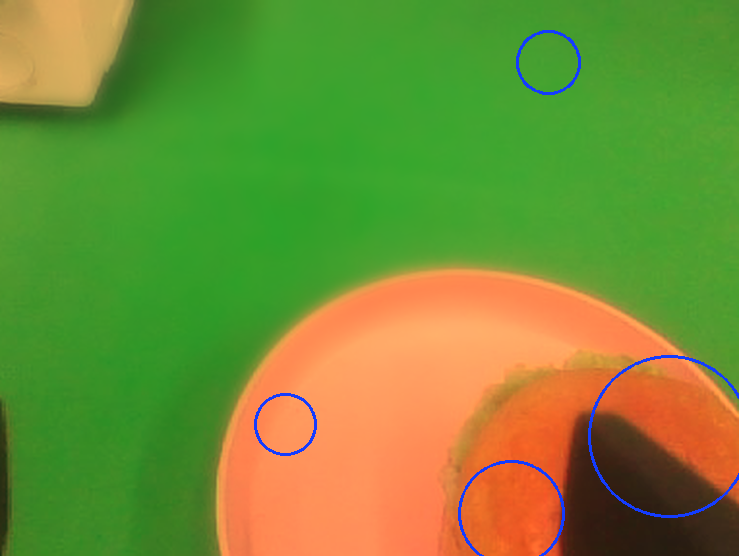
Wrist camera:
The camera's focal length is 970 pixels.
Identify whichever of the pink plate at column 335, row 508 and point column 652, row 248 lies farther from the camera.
Point column 652, row 248
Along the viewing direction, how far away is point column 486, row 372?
16.0 inches
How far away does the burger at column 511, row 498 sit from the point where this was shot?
11.4 inches
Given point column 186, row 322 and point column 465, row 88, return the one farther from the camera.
Point column 465, row 88
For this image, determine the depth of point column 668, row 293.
18.1 inches
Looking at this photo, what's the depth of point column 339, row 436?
15.1 inches
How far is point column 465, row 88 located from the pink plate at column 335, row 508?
11.0 inches
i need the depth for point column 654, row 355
15.8 inches
